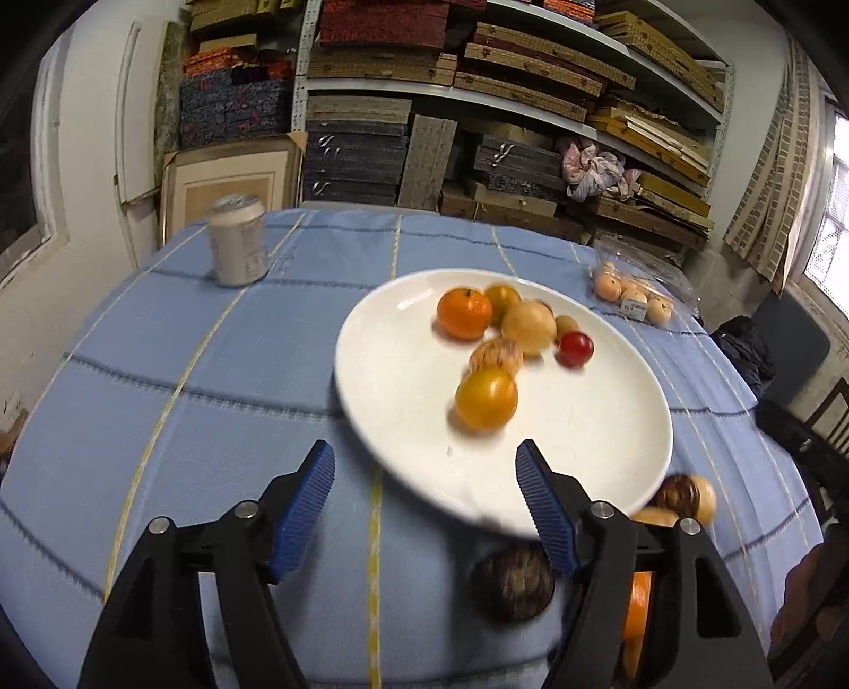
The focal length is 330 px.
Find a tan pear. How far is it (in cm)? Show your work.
Location: (529, 327)
Edges: (509, 307), (551, 345)
Size in the image = sqrt((551 - 509)^2 + (345 - 307)^2) = 57 px
True size ≈ 4.5 cm
Depth = focal length * true size / size in the image = 330 * 4.5 / 57 = 26.1 cm
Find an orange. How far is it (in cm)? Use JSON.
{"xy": [486, 398], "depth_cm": 18.3}
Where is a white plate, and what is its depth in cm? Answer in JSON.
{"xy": [600, 440], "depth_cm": 21.1}
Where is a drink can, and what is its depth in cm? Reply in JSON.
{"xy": [237, 248], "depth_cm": 27.3}
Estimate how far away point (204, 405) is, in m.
0.19
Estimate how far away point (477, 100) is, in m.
0.90
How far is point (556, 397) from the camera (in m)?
0.24
